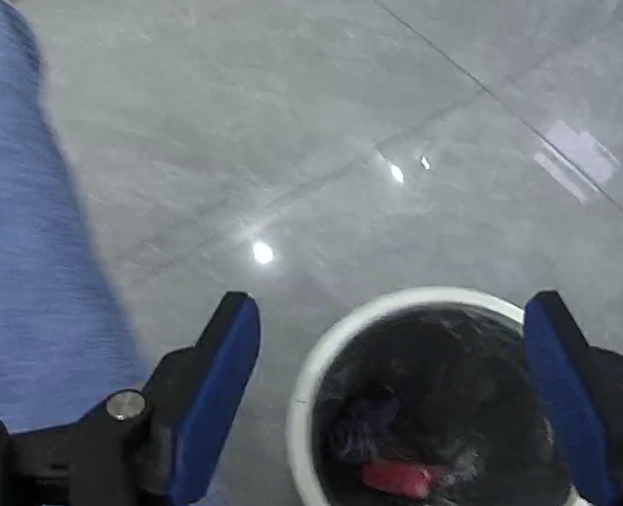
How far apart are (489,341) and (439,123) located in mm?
560

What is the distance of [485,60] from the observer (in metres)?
1.022

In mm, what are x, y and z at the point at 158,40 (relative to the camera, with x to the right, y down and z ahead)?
(-312, -403, 954)

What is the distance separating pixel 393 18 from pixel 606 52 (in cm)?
56.3

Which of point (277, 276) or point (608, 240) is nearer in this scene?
point (277, 276)

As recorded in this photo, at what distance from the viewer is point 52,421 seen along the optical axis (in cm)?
16.1

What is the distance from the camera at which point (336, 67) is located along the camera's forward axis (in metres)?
0.958

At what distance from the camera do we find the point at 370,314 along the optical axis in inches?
16.41

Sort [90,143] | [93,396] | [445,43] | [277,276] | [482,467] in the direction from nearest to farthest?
1. [93,396]
2. [482,467]
3. [277,276]
4. [90,143]
5. [445,43]

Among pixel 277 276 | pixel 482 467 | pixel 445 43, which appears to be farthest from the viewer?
pixel 445 43

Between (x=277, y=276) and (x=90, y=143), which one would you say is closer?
(x=277, y=276)

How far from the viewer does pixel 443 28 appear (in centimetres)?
106.5

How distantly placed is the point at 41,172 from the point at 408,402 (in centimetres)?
44.7

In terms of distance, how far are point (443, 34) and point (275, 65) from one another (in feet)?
1.284

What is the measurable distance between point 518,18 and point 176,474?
4.313 feet

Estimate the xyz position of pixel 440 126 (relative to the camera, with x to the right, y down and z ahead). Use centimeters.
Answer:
(23.0, -22.5, 90.9)

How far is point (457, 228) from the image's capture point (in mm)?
802

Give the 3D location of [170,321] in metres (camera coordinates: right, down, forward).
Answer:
(-0.187, 0.094, 0.682)

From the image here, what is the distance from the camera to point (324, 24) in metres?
1.026

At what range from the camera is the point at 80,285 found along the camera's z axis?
192 millimetres

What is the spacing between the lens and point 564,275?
77.2 cm

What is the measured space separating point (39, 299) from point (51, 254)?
0.80 inches

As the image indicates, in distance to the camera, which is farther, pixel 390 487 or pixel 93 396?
pixel 390 487
